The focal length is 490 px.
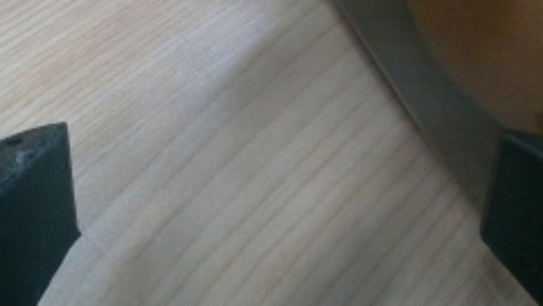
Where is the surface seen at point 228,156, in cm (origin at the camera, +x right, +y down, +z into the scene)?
(-1.2, 0.1, 13.4)

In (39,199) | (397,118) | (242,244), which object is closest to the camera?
(39,199)

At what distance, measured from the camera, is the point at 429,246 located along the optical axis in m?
0.13

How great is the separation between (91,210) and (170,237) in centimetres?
2.2

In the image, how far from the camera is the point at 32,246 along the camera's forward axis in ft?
0.26

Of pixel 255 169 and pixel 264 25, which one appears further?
pixel 264 25

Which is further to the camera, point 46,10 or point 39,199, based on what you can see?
point 46,10

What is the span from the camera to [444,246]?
131mm

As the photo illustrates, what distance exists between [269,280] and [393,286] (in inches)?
1.22

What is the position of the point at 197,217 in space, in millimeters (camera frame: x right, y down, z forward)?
(-19, 17, 126)

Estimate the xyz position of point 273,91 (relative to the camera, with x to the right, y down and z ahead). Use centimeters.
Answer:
(0.0, -1.8, 14.5)

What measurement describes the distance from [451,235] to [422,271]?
13mm

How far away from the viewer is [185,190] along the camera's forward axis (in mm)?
129

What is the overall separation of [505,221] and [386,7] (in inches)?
2.83

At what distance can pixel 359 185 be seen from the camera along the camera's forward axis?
0.444ft

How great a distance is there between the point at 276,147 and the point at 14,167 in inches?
2.97

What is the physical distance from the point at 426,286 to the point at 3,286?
9.7 cm

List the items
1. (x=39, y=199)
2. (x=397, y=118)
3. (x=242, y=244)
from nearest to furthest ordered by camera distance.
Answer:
(x=39, y=199) → (x=242, y=244) → (x=397, y=118)

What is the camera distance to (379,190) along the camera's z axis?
136 millimetres

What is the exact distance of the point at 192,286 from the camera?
11.9 centimetres

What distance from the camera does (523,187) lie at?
0.293 ft

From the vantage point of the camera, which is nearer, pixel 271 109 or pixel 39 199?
pixel 39 199

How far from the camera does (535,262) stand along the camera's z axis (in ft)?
0.29
